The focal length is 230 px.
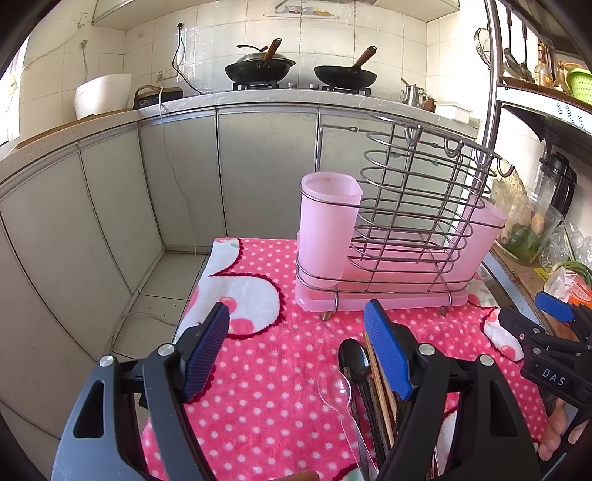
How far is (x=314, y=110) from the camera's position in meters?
0.75

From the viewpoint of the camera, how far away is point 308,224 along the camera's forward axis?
0.23 meters

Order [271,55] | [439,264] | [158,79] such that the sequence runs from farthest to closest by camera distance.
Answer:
1. [158,79]
2. [271,55]
3. [439,264]

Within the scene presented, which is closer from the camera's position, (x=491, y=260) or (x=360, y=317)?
(x=360, y=317)

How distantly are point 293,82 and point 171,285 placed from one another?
1299 mm

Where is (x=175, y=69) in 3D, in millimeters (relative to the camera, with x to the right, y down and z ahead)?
(-768, -1108, 975)

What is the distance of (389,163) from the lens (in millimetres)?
861

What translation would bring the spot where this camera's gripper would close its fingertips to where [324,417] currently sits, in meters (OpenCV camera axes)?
(0.028, 0.135, 0.045)

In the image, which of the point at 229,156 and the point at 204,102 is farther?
the point at 229,156

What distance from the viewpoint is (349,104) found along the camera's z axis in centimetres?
72.3

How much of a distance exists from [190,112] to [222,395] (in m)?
0.92

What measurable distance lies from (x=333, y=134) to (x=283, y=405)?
86.2 centimetres

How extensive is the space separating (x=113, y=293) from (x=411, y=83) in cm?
195.9

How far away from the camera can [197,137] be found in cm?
78.1

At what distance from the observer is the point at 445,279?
0.882 feet

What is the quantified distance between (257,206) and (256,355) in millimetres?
799

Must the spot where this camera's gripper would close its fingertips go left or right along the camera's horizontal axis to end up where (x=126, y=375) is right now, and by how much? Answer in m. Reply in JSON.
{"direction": "left", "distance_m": 0.063}

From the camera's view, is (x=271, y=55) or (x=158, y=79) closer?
(x=271, y=55)

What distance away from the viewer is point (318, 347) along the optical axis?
24.4 cm

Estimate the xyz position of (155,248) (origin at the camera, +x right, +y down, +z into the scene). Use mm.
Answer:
(-719, 24, 1004)

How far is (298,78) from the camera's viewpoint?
1097mm

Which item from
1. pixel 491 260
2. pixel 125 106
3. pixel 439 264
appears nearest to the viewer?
pixel 439 264

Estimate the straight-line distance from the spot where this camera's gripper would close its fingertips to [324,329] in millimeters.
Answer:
159

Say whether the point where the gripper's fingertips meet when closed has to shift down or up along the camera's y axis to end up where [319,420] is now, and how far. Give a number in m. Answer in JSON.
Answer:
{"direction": "down", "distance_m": 0.137}

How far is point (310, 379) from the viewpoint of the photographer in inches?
8.50

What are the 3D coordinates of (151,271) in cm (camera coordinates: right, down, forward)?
(-72.7, 13.6, 96.7)

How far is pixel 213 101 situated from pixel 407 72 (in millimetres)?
1226
